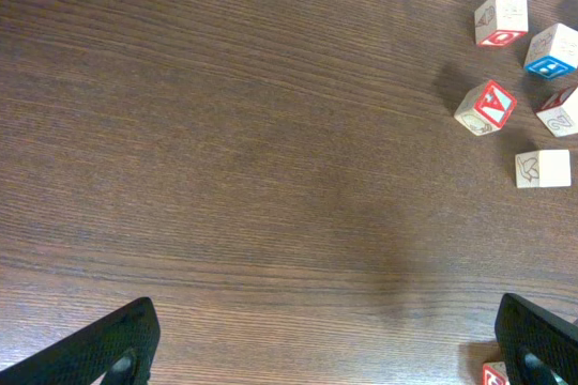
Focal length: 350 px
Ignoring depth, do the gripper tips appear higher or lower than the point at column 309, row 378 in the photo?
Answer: In the photo, the gripper tips appear higher than the point at column 309, row 378.
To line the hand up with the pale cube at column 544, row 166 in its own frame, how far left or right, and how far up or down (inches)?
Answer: You'd move 7.0 in to the right and 1.3 in down.
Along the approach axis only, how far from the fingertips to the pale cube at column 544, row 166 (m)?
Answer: Still 0.195 m.
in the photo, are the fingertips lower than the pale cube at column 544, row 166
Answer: Yes.
